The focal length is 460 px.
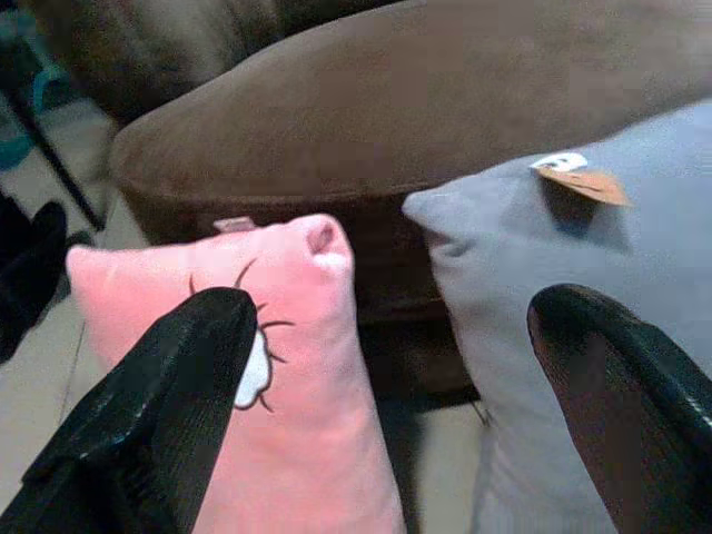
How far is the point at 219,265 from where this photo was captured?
12.38 inches

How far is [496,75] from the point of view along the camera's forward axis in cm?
34.4

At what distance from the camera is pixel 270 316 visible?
0.301m

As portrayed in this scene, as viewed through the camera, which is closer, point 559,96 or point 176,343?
point 176,343

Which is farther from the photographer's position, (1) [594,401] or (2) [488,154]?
(2) [488,154]

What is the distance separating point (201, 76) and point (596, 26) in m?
0.424

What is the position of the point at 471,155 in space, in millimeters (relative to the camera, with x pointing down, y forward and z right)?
(-79, 320, 80)

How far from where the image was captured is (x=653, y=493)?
0.066m

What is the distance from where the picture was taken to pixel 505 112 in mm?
325

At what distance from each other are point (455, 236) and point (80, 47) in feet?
1.511

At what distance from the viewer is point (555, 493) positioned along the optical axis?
0.295m

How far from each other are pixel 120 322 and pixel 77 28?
0.326 metres

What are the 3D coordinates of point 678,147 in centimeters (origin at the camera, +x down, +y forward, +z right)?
(-6.8, 25.5, 18.3)

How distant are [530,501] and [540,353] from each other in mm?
268

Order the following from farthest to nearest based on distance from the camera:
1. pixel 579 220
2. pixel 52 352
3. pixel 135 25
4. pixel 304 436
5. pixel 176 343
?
pixel 52 352
pixel 135 25
pixel 304 436
pixel 579 220
pixel 176 343

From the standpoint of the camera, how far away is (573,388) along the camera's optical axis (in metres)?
0.089

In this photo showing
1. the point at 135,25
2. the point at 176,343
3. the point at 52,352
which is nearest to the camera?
the point at 176,343

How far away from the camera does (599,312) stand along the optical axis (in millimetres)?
82

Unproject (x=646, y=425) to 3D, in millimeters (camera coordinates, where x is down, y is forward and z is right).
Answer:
(24, 66, 43)

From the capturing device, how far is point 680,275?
23.6 cm

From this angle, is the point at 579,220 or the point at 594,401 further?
the point at 579,220

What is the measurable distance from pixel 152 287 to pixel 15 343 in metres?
0.736
